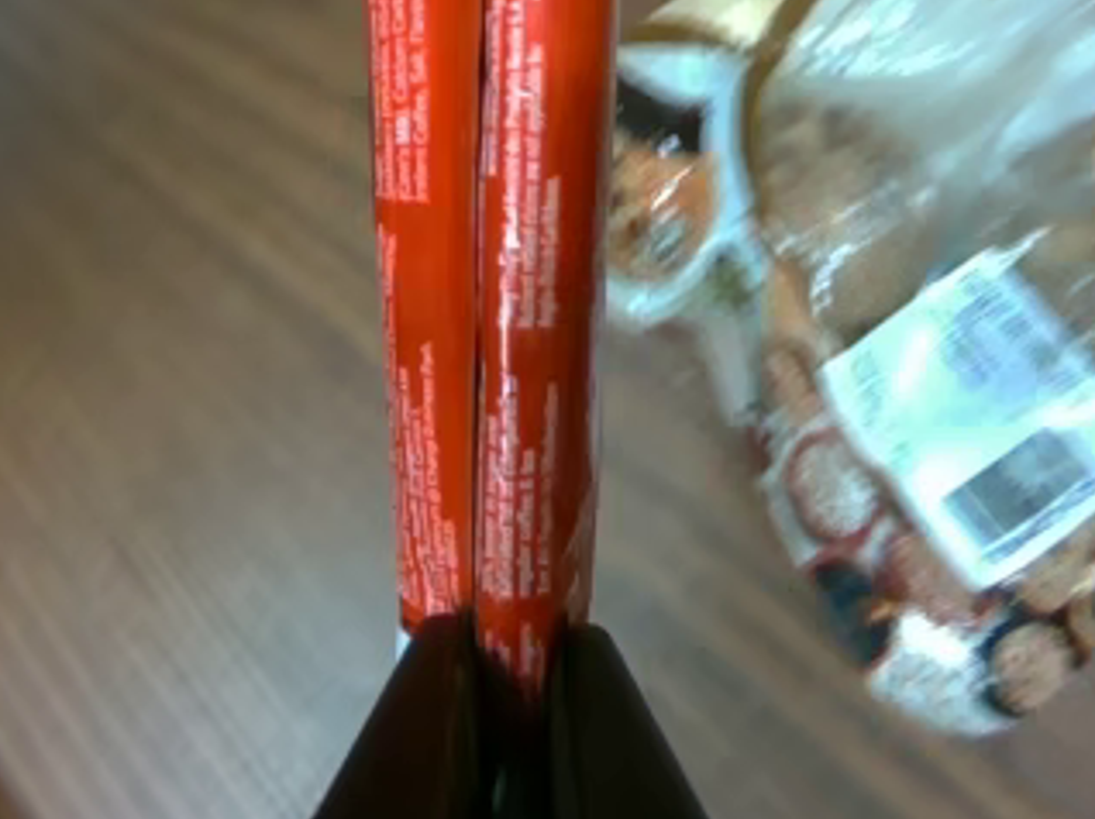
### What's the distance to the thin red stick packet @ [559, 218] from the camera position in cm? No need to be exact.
8

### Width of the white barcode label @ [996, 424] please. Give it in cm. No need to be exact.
4

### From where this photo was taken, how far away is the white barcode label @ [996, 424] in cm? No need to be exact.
19

